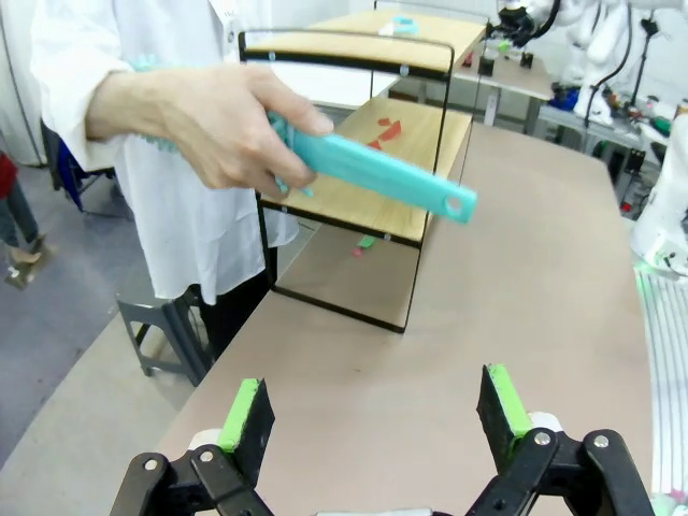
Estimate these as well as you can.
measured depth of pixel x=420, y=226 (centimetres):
42.5
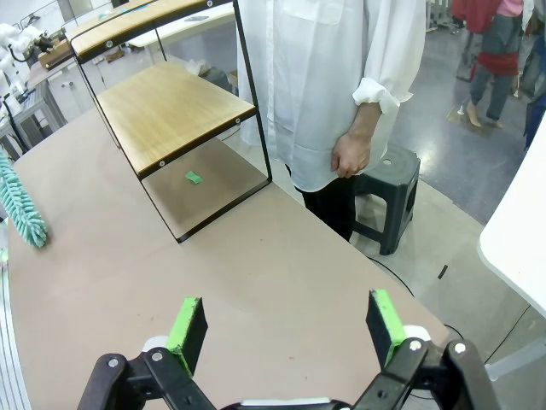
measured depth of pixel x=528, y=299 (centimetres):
35.2
